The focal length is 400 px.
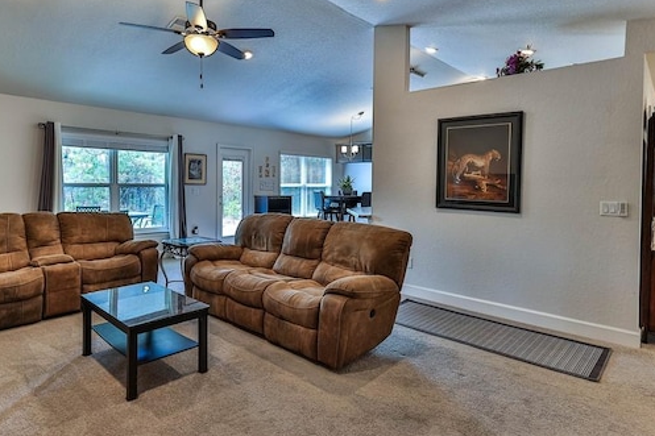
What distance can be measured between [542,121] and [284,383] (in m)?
3.19

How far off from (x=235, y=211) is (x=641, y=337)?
6.11 m

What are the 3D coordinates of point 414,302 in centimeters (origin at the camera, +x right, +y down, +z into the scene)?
(93, 90, 456)

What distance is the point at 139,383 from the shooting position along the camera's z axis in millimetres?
2569

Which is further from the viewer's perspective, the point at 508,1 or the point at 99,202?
the point at 99,202

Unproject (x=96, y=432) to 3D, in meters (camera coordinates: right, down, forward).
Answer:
(-1.20, 1.11, 2.07)

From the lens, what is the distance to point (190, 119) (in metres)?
6.64

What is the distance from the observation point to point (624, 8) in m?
3.36

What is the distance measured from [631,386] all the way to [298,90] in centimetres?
515

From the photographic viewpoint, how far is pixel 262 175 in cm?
811

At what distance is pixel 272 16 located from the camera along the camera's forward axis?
4097 mm

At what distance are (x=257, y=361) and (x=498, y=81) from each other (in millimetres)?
3388

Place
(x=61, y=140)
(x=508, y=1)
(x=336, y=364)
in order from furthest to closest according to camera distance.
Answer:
(x=61, y=140) > (x=508, y=1) > (x=336, y=364)

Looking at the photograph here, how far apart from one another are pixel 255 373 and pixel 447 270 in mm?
2505

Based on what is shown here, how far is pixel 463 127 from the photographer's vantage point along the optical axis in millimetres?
4219

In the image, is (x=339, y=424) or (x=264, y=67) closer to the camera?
(x=339, y=424)

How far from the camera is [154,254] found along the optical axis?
14.6 feet

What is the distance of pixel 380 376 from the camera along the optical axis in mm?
2835

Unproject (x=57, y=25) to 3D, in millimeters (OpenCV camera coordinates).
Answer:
(-2614, -1859, 3599)

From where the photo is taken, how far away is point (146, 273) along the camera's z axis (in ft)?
14.4

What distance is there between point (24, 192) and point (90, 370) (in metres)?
3.48

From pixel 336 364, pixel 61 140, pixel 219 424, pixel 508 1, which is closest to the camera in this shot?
pixel 219 424

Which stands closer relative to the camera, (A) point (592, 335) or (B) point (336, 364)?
(B) point (336, 364)
